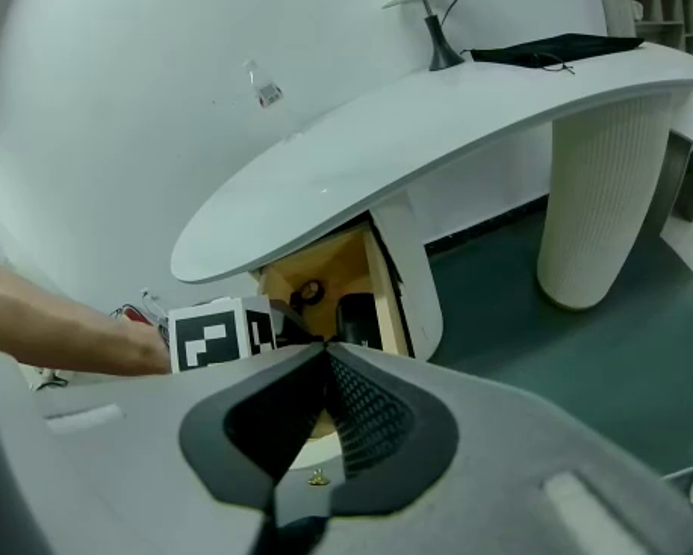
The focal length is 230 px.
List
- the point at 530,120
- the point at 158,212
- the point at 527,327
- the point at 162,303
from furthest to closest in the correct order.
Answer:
the point at 162,303 → the point at 158,212 → the point at 527,327 → the point at 530,120

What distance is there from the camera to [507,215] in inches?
35.24

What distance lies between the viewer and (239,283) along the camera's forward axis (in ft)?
3.627

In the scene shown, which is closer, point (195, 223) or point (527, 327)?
point (195, 223)

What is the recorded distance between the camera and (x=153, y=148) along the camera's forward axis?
570mm

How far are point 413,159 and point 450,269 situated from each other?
858 millimetres

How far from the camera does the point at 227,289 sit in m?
1.141

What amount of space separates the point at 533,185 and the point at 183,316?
119.7 centimetres

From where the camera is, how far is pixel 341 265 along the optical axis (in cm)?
44.8

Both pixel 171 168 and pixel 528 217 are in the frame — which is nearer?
pixel 171 168

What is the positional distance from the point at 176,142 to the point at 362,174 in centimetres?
76.6

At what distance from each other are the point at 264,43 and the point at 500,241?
3.762 feet

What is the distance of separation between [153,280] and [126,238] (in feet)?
1.030

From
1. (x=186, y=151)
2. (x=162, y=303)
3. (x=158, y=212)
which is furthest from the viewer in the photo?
(x=162, y=303)

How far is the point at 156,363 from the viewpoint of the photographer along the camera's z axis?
0.553 ft

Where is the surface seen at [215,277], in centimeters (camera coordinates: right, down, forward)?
(-14.6, 0.4, 23.5)

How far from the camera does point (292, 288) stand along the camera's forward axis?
0.480 meters

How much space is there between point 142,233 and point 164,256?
0.510 ft

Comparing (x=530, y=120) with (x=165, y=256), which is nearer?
(x=530, y=120)

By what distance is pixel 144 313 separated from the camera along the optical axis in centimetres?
135.5

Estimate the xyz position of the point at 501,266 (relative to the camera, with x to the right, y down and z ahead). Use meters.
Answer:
(0.635, -0.024, 0.854)

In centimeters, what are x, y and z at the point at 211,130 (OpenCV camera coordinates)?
(-43.3, -45.6, 56.0)

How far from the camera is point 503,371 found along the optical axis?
26.24 inches
